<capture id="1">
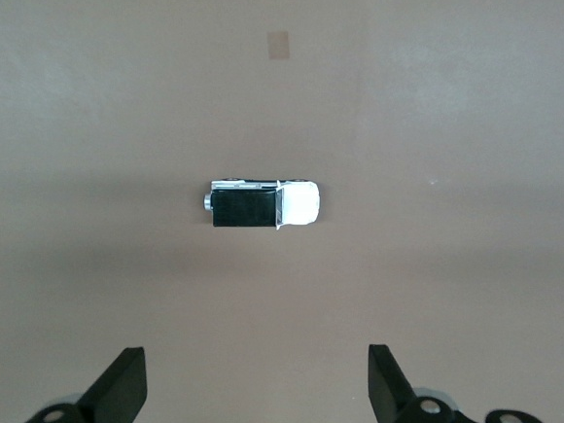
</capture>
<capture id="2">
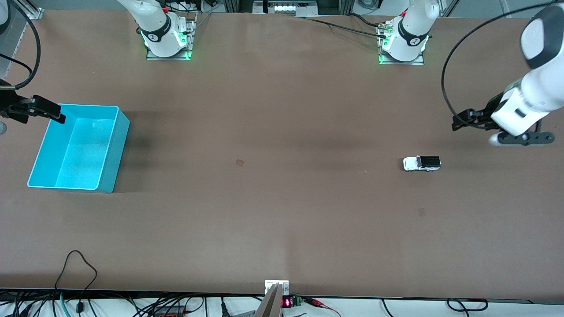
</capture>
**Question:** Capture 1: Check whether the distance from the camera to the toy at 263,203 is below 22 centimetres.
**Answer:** No.

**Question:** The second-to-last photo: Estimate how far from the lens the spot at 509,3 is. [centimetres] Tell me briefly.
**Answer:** About 41.8 centimetres.

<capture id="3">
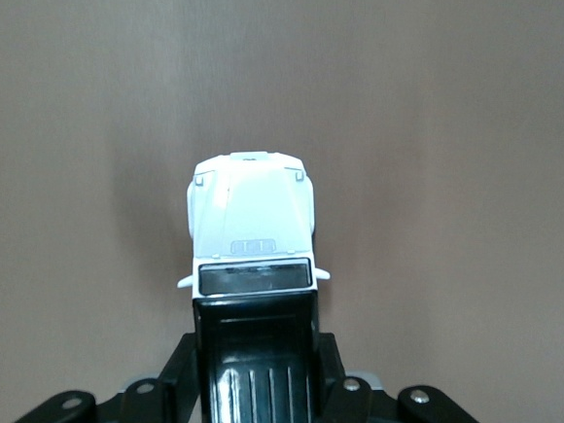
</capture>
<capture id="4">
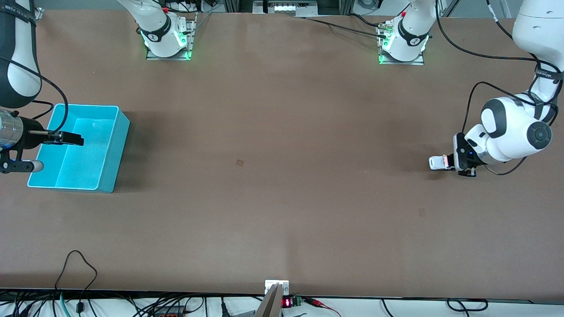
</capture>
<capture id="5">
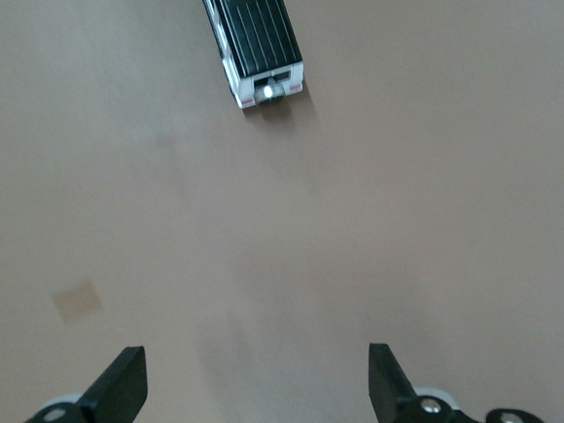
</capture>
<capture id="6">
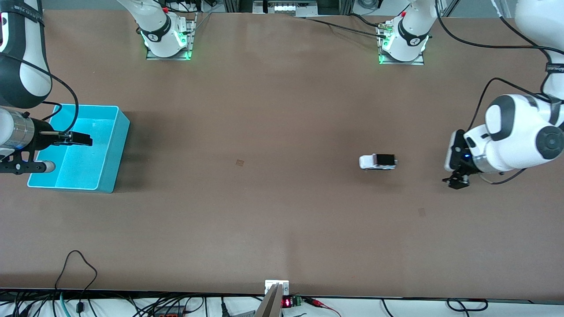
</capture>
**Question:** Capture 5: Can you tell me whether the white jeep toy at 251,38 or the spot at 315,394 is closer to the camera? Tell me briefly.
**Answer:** Going with the white jeep toy at 251,38.

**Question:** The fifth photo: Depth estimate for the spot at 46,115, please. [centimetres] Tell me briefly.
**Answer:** Roughly 27.4 centimetres.

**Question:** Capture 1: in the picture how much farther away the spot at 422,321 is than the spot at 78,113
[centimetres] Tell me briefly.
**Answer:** The spot at 422,321 is 7.0 centimetres farther back.

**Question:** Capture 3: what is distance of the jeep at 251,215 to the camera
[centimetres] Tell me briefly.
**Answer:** Close to 14.6 centimetres.

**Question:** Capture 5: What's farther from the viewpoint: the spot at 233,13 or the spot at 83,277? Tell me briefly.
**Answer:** The farther one is the spot at 83,277.

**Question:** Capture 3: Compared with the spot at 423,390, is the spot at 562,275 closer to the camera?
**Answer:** No.

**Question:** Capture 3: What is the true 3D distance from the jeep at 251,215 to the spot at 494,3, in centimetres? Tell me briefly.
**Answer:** Approximately 16.0 centimetres.

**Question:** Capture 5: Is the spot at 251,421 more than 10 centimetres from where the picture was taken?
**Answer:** Yes.

